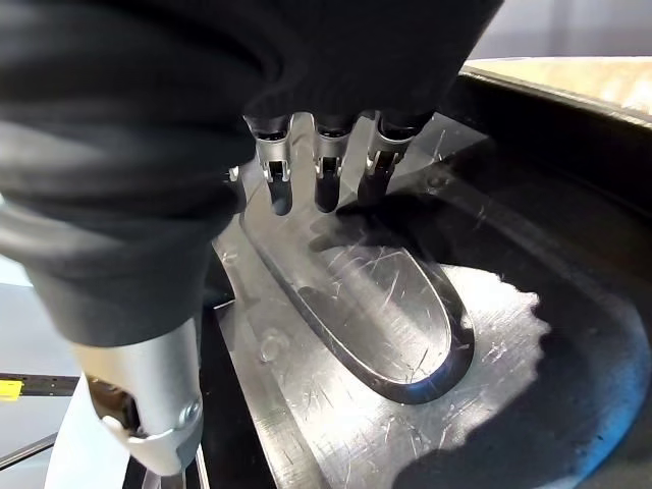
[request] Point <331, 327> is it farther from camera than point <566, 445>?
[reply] yes
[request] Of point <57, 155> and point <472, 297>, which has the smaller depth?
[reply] Looks like point <57, 155>.
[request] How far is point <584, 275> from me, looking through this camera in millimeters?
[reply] About 107 mm.
